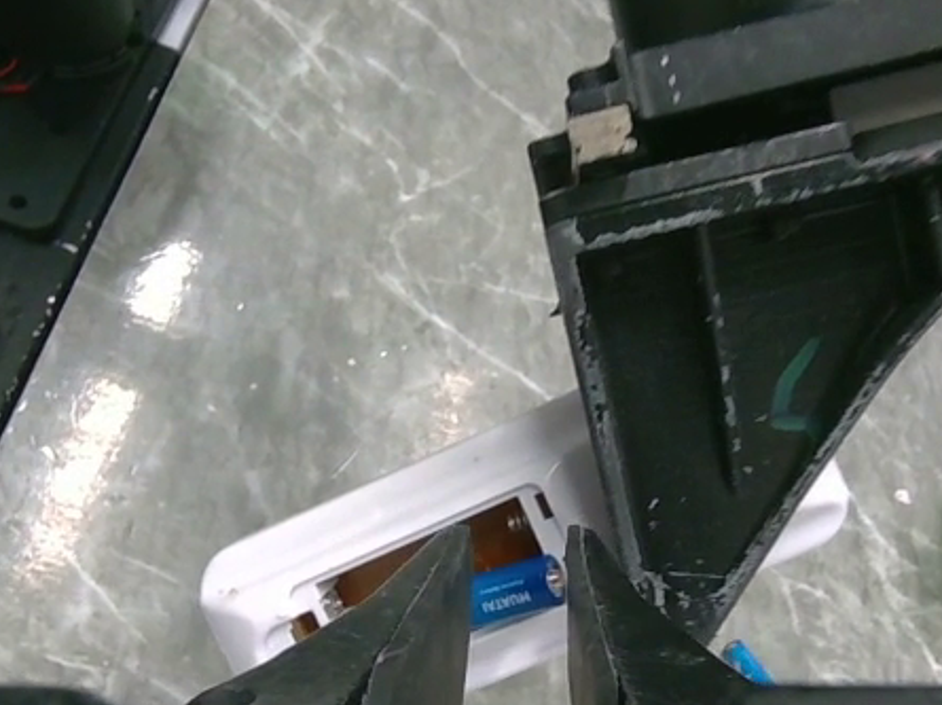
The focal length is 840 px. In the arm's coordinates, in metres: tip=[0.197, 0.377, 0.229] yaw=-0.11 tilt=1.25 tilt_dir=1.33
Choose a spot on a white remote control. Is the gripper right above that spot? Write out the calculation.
White remote control: pixel (339, 559)
Spot straight below the gripper: (485, 570)
Offset right in the image ≈ -0.027 m
Offset up in the image ≈ 0.002 m
Image right, in the arm's axes = (cos(yaw), sin(yaw)) = (cos(-0.11), sin(-0.11)) = (0.994, -0.110)
Image up, in the arm's axes = (-sin(yaw), cos(yaw)) = (0.110, 0.994)
Move = offset right · image right + offset up · image up = -0.027 · (0.994, -0.110) + 0.002 · (0.110, 0.994) = (-0.027, 0.005) m
Goal = tip + move = (0.197, 0.377) + (-0.027, 0.005) = (0.170, 0.382) m
Length of the move = √((-0.027)² + 0.005²) = 0.027 m
Lined up (within 0.02 m)? 0.027 ≥ 0.02, so no
